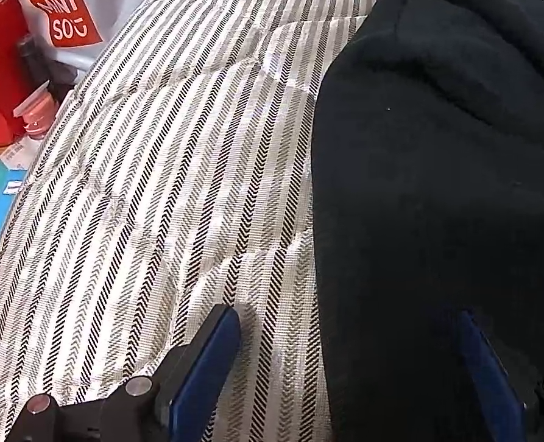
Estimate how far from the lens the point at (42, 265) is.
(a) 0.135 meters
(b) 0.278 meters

a

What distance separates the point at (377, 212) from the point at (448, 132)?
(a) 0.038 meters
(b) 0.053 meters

b

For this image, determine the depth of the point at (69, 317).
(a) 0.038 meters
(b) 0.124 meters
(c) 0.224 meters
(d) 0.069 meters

b

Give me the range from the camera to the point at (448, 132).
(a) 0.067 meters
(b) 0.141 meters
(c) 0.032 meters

b

